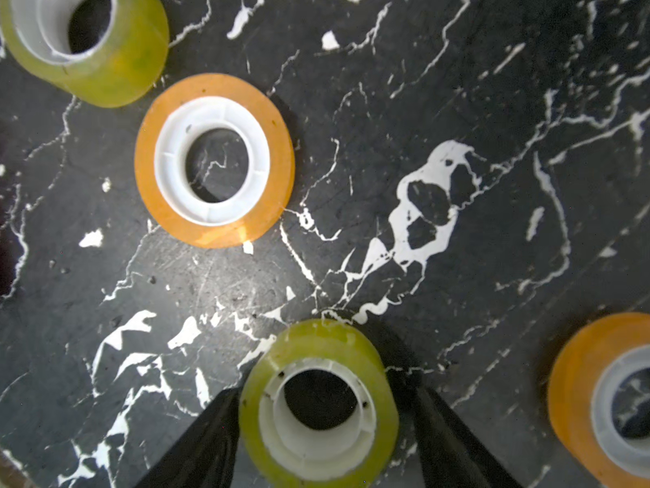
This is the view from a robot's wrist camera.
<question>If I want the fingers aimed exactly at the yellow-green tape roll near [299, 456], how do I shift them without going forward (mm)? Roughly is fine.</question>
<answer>9 left; 6 down</answer>
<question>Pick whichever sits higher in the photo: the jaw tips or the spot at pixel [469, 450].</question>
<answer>the jaw tips</answer>
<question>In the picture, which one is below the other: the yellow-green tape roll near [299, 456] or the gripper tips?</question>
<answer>the yellow-green tape roll near [299, 456]</answer>
